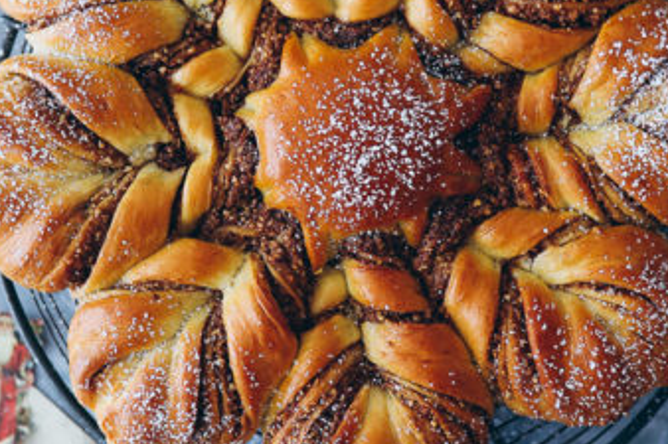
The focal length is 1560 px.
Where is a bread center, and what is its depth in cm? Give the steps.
Position in the image: (360, 139)
Edge pixels: (259, 150), (477, 119)
Size in the image = √((477 − 259)² + (150 − 119)²) = 220 px
Real size ≈ 8.7 cm
Distance = focal length × real size / size in the image = 1560 × 8.7 / 220 = 61.7 cm
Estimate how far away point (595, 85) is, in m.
0.619
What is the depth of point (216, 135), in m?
0.636
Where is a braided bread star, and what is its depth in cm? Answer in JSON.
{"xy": [348, 131], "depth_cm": 61.4}
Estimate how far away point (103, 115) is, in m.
0.612
